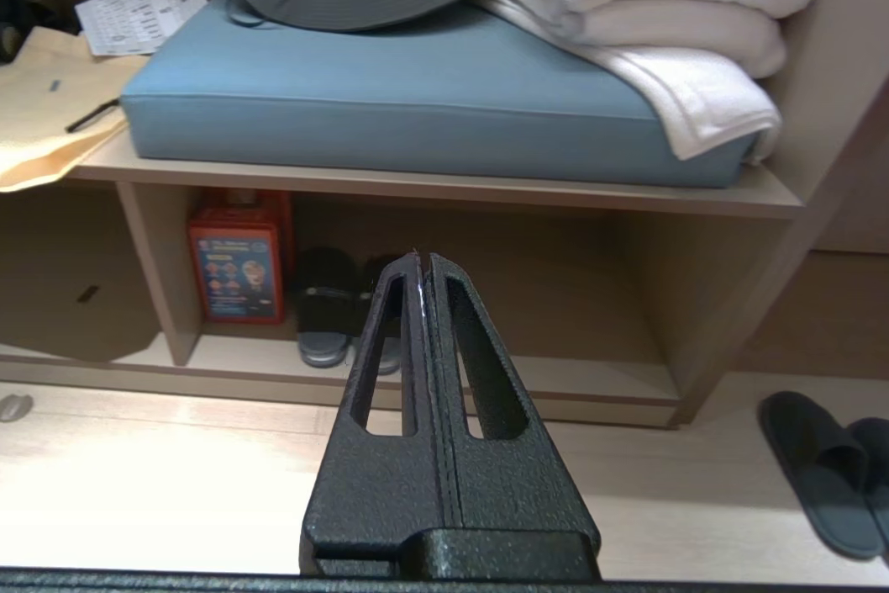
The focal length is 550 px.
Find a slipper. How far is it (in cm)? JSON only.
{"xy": [819, 452], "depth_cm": 80.9}
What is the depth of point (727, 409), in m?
0.922
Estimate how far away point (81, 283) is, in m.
1.004
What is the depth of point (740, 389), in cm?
95.2
